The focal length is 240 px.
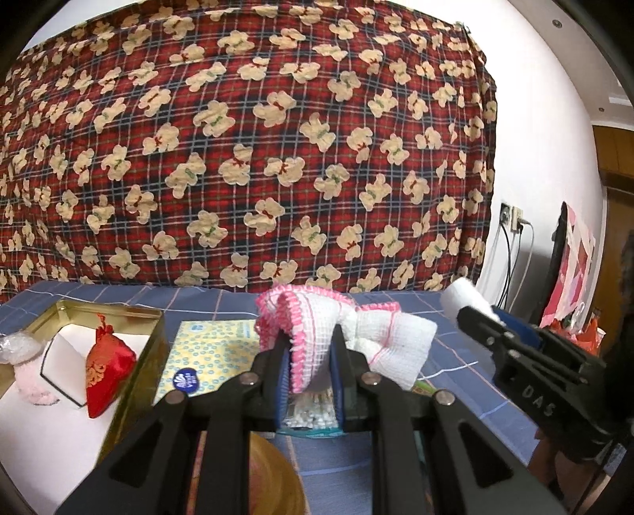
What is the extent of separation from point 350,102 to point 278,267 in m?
0.378

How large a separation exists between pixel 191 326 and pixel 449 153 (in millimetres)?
668

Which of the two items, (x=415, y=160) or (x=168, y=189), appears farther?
(x=415, y=160)

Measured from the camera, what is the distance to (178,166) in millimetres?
356

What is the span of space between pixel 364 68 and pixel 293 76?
15.7 cm

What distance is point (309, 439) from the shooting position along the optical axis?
171 millimetres

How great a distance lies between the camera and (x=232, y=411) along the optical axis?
6.2 cm

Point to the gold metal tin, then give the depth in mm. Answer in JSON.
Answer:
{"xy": [131, 380], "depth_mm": 140}

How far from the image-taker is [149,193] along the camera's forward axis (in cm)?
35.6

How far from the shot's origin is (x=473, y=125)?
1.547 ft

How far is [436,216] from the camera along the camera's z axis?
54.1 cm

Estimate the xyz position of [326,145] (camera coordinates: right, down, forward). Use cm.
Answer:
(3.1, -24.1, 42.4)

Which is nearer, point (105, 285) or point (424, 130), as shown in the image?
point (105, 285)

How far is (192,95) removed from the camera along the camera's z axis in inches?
12.49

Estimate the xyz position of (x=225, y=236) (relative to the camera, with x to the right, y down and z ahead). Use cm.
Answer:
(-15.8, -6.5, 43.1)

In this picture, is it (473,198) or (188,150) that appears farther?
(473,198)

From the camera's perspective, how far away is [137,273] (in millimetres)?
406

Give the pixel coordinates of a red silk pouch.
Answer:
[106, 368]

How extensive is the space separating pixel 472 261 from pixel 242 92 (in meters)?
0.689
